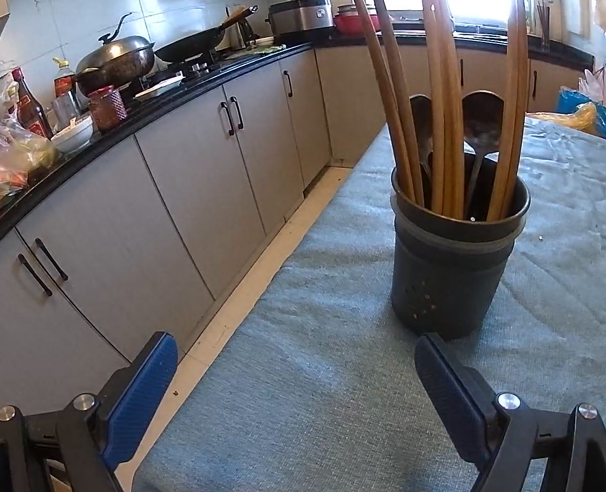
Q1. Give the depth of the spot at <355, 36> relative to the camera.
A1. 1.33m.

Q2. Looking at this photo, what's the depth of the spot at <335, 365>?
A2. Close to 0.19m.

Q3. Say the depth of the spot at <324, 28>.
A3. I'd estimate 1.32m.

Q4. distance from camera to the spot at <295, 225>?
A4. Somewhere near 1.50m.

